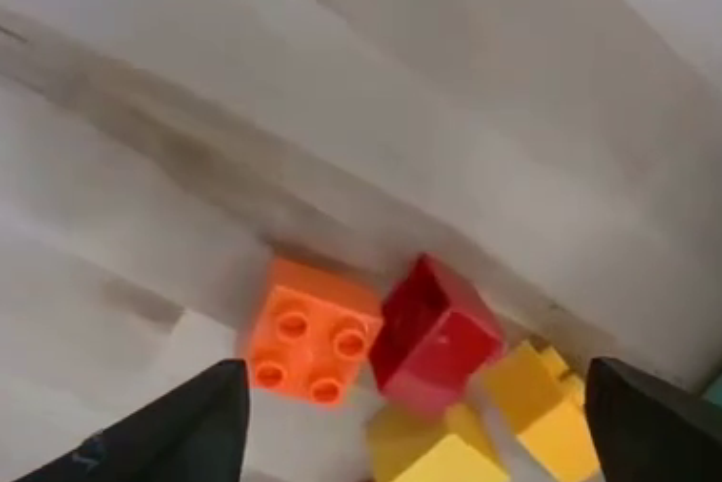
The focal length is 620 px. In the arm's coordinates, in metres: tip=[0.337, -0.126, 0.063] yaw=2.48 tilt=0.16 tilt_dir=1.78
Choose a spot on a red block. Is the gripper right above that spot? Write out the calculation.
Red block: at (439, 340)
Where the gripper would land: (380, 233)
Gap right in the picture ≈ 0.011 m
Gap up in the picture ≈ -0.018 m
Picture right, in the arm's axes = (cos(yaw), sin(yaw)) = (cos(2.48), sin(2.48)) = (-0.789, 0.614)
Picture up, in the arm's axes = (-sin(yaw), cos(yaw)) = (-0.614, -0.789)
Move = gap right × picture right + gap up × picture up = 0.011 × (-0.789, 0.614) + (-0.018) × (-0.614, -0.789) = (0.002, 0.021) m
Goal = tip + move = (0.337, -0.126) + (0.002, 0.021) = (0.339, -0.105) m
Distance to move = √(0.002² + 0.021²) = 0.021 m
Lined up (within 0.02 m)? 0.021 ≥ 0.02, so no
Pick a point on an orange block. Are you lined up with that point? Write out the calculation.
Orange block: at (315, 328)
Where the gripper would land: (380, 233)
Gap right in the picture ≈ -0.021 m
Gap up in the picture ≈ -0.017 m
Picture right, in the arm's axes = (cos(yaw), sin(yaw)) = (cos(2.48), sin(2.48)) = (-0.789, 0.614)
Picture up, in the arm's axes = (-sin(yaw), cos(yaw)) = (-0.614, -0.789)
Move = gap right × picture right + gap up × picture up = -0.021 × (-0.789, 0.614) + (-0.017) × (-0.614, -0.789) = (0.027, 0.001) m
Goal = tip + move = (0.337, -0.126) + (0.027, 0.001) = (0.364, -0.125) m
Distance to move = √(0.027² + 0.001²) = 0.027 m
Lined up (within 0.02 m)? 0.027 ≥ 0.02, so no
